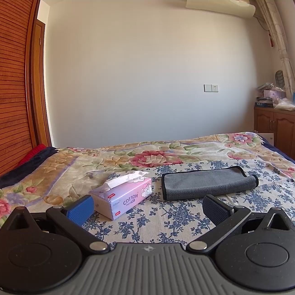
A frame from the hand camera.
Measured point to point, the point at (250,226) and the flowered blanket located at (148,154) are 0.86 m apart.
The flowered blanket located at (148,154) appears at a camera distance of 0.94 m.
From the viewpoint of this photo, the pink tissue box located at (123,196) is 0.39 m away.
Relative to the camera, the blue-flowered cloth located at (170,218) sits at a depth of 0.36 m.
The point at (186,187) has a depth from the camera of 0.48 m.
